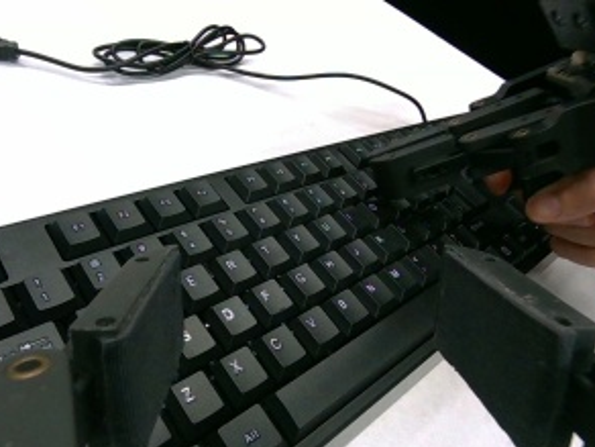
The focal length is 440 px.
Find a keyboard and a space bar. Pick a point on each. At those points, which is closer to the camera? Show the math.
Keyboard: pixel (308, 278), depth ~ 18.9 cm
Space bar: pixel (302, 403), depth ~ 15.3 cm
Compare the depths: 15.3 < 18.9
Closer: space bar
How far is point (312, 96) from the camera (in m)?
0.352
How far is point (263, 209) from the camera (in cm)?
20.9
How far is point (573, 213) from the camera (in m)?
0.202
